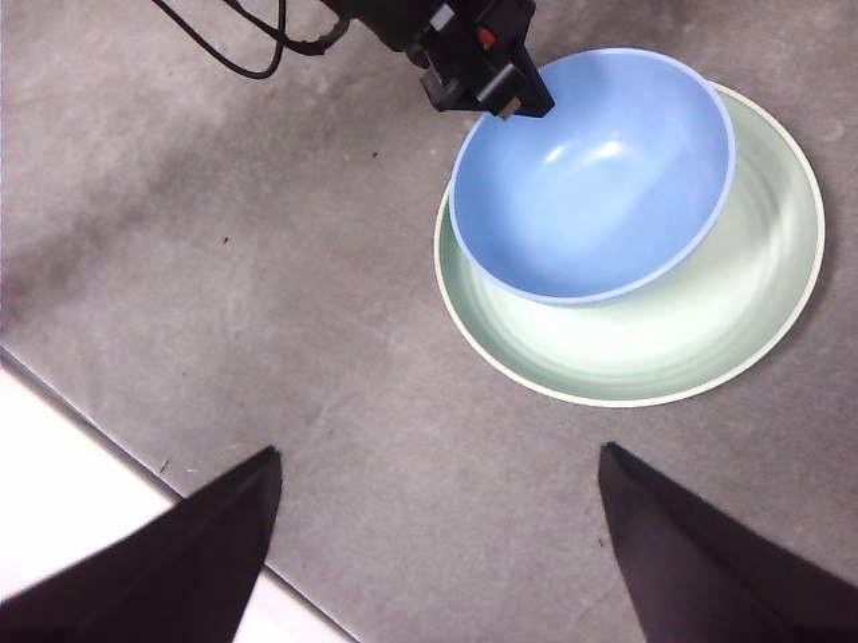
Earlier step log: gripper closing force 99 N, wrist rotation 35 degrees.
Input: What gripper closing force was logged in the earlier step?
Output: 99 N
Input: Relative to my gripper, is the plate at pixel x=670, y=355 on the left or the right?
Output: right
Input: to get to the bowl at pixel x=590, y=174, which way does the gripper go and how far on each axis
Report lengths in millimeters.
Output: right by 87 millimeters, up by 24 millimeters, forward by 251 millimeters
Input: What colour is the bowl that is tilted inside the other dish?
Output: The tilted bowl is blue.
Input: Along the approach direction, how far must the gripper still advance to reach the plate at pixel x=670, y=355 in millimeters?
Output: ~183 millimeters
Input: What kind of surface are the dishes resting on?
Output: They are resting on a mottled grey surface that looks like concrete.
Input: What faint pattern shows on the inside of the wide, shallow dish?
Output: It has faint concentric rings.
